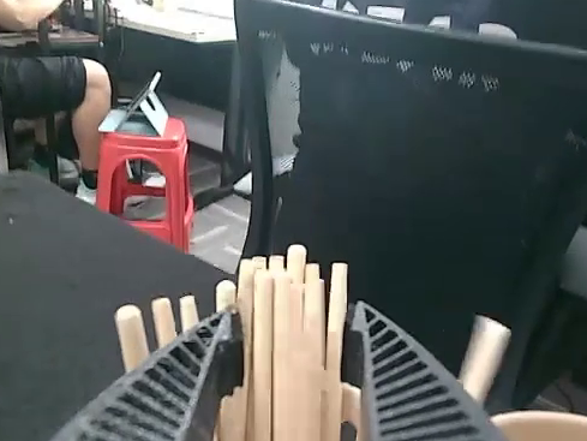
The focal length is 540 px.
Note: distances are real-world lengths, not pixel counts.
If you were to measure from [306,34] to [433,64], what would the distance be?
0.439ft

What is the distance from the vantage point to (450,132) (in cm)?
55.3

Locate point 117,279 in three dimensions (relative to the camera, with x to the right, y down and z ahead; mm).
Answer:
(-139, 46, 428)

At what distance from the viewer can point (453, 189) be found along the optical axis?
582 mm

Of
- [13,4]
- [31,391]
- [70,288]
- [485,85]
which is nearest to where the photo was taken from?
[31,391]

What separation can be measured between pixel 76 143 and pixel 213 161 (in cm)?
50.9

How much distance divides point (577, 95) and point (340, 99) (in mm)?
226

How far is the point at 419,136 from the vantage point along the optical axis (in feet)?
1.871

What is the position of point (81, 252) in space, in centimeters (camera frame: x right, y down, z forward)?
(-17.8, 2.7, 45.3)

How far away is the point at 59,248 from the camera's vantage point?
0.457 meters

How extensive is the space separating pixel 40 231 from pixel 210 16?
1.519 meters

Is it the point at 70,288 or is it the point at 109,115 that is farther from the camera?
the point at 109,115

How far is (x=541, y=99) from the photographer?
506 mm

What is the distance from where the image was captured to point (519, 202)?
556 millimetres

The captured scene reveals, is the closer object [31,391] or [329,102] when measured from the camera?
[31,391]

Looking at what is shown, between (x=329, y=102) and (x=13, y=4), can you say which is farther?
(x=13, y=4)

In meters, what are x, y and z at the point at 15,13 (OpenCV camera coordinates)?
(-0.639, -0.473, 1.250)

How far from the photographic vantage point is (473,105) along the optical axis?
528 mm

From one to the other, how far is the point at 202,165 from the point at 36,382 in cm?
161.6

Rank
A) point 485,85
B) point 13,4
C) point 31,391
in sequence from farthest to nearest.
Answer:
point 13,4 → point 485,85 → point 31,391

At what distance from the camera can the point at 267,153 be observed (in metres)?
0.671

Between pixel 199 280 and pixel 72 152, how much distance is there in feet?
4.314

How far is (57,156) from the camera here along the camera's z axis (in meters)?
1.553
